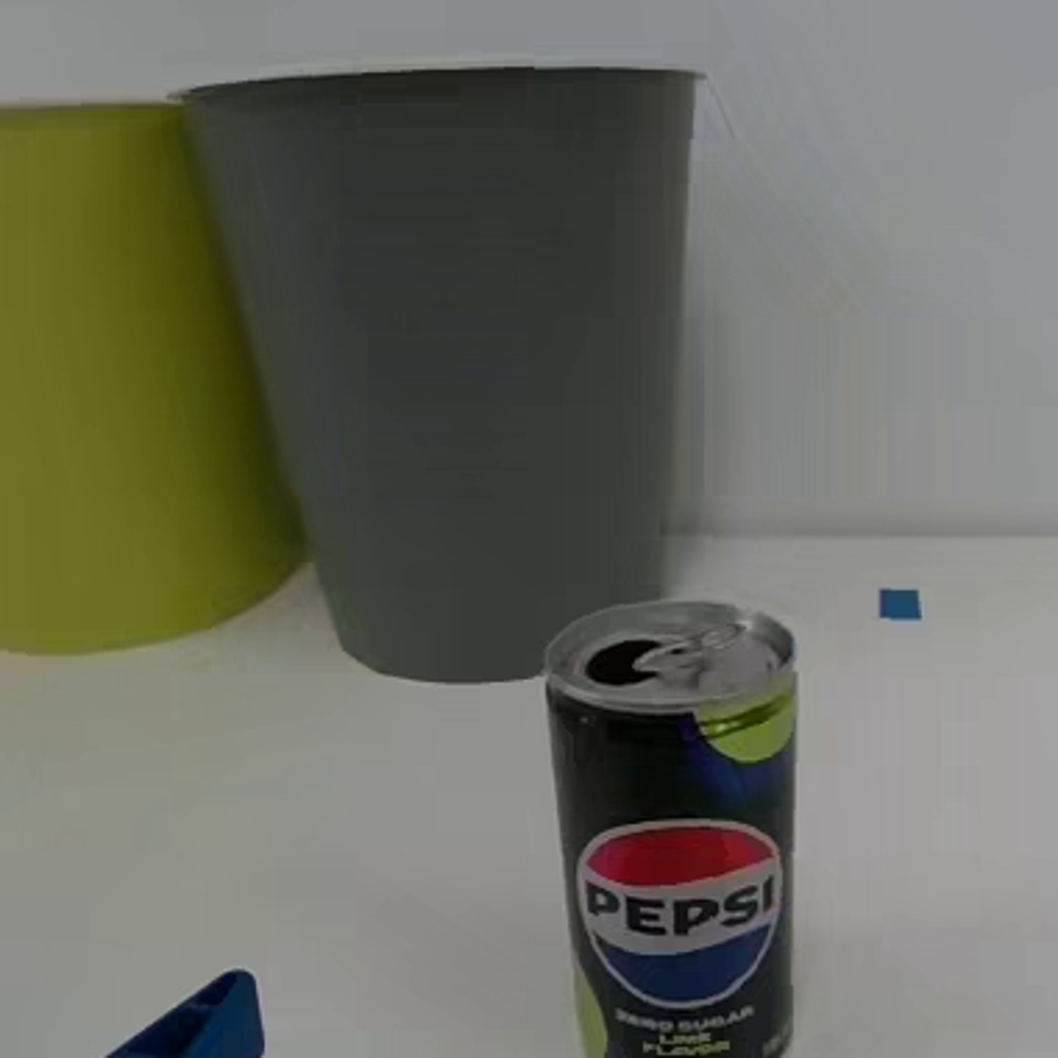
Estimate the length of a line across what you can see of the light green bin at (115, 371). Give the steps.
Real span ≈ 22.6 cm
Edge pixels: (151, 107), (151, 641)
Span in the image = 641 − 107 = 534 px
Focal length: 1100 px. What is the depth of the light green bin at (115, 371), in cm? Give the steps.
Distance = focal length × real span ÷ span in the image = 1100 × 22.6 ÷ 534 = 46.6 cm
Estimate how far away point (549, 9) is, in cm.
51.5
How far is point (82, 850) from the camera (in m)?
0.350
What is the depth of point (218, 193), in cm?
39.2
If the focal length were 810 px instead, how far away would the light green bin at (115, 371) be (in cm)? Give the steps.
Distance = focal length × real span ÷ span in the image = 810 × 22.6 ÷ 534 = 34.3 cm
